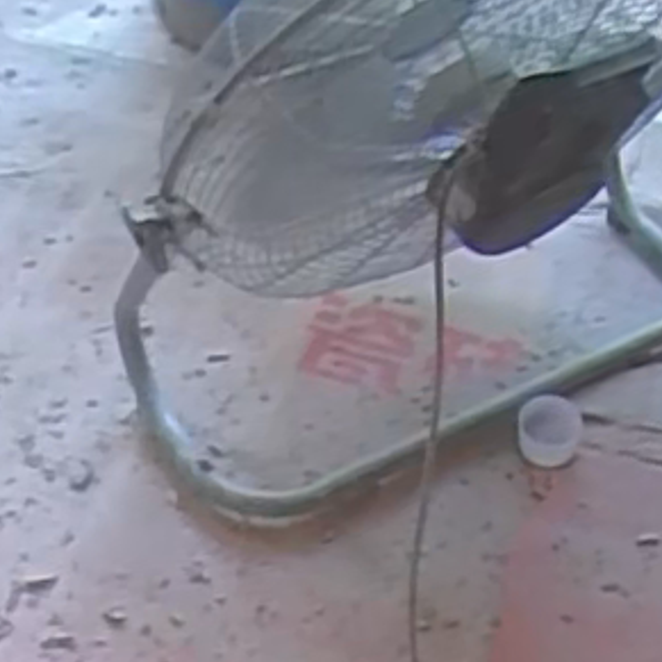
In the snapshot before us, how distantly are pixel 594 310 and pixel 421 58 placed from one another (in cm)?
31.1

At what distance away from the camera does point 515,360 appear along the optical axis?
1.16m

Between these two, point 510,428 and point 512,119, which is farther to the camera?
point 510,428

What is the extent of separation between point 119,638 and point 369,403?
0.960 feet

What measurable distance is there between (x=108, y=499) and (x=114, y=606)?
3.88 inches

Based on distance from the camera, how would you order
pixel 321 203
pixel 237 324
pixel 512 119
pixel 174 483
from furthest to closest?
1. pixel 237 324
2. pixel 174 483
3. pixel 321 203
4. pixel 512 119

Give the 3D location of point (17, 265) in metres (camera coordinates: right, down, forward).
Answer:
(-0.290, -0.061, 1.224)

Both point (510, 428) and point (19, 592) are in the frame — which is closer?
point (19, 592)

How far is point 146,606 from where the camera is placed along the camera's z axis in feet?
3.22

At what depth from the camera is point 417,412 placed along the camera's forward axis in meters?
1.12

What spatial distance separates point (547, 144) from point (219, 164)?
22.1 centimetres

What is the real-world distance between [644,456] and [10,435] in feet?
1.74

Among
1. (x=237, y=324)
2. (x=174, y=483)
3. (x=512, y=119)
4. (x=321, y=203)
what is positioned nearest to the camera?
(x=512, y=119)

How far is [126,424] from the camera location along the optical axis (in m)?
1.10

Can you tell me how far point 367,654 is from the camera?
3.181 feet

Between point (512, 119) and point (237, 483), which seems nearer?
point (512, 119)

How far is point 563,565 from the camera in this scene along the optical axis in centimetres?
101.7

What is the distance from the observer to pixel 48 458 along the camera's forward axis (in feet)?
3.50

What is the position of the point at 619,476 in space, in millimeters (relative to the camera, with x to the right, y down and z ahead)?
(244, 123, 1084)

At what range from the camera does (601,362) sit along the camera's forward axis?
3.758 ft

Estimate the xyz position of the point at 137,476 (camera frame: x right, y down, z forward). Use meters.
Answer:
(-0.156, 0.118, 1.062)

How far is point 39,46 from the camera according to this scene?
1417mm

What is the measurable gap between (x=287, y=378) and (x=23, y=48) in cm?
50.4
